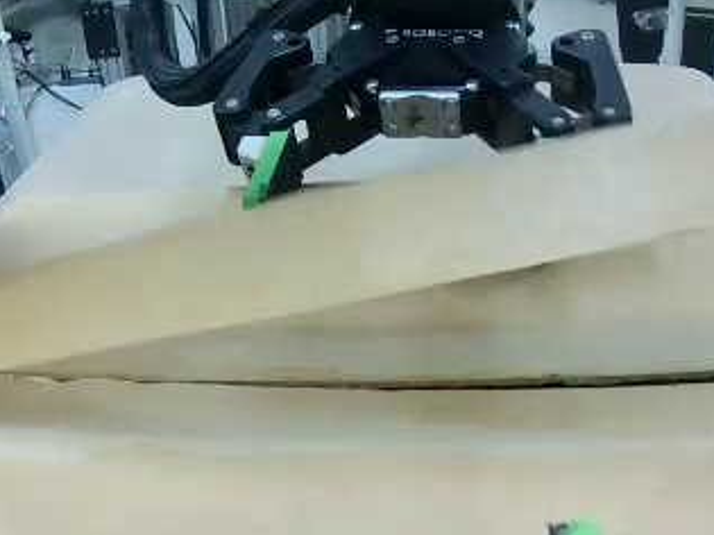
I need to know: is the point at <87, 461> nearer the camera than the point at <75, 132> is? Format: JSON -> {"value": true}
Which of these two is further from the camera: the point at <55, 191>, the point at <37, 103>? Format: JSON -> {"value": "point at <37, 103>"}
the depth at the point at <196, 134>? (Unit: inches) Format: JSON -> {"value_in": 25.6}
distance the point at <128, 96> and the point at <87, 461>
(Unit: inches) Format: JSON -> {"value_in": 24.4}
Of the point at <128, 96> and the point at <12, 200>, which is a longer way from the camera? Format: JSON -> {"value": "point at <128, 96>"}
